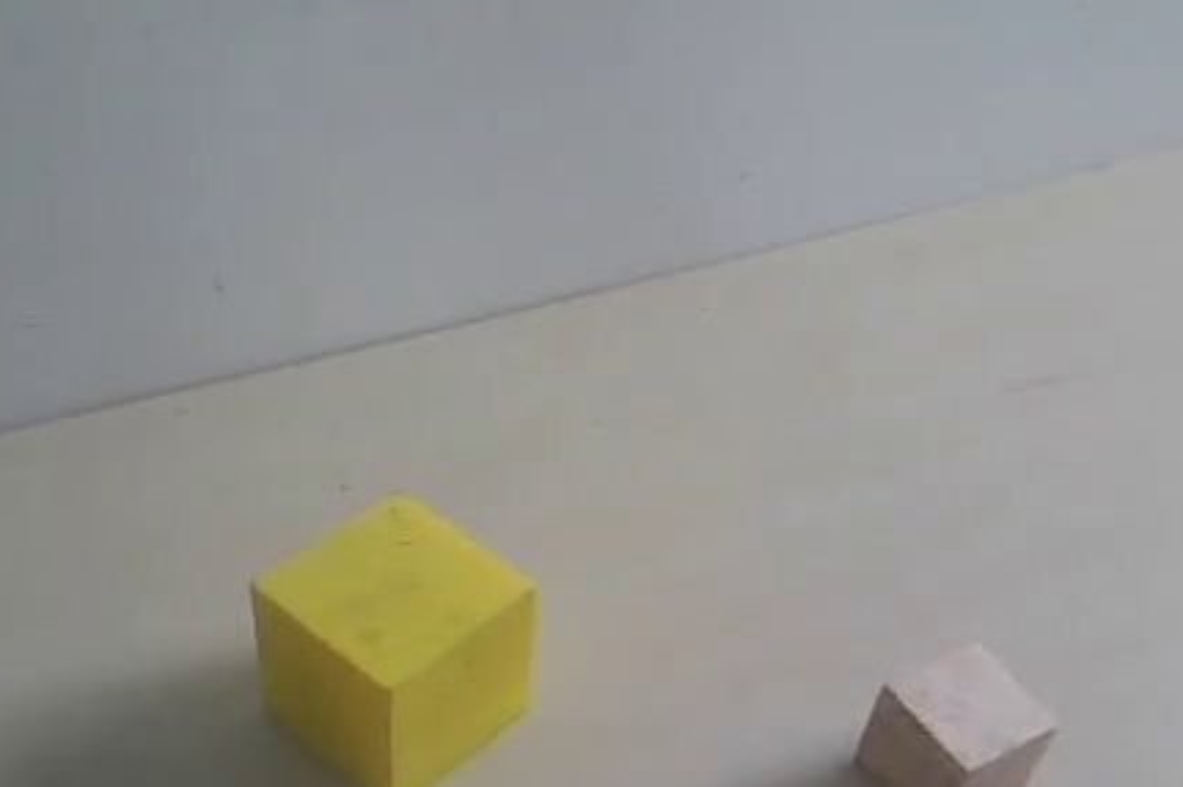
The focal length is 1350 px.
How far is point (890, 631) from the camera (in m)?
0.492
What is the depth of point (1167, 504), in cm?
56.0
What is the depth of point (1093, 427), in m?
0.592
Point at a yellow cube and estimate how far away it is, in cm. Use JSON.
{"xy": [394, 631], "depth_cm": 38.5}
